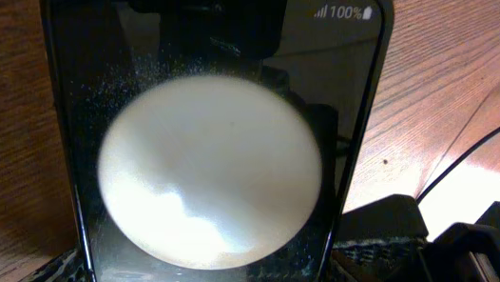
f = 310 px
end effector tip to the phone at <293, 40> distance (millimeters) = 68
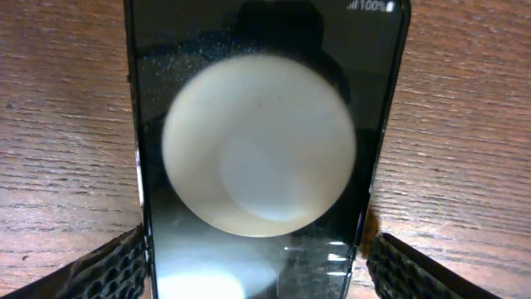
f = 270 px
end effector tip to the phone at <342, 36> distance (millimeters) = 71
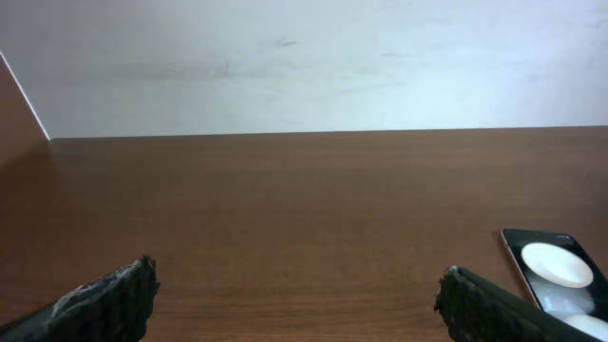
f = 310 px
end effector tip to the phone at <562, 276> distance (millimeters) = 320
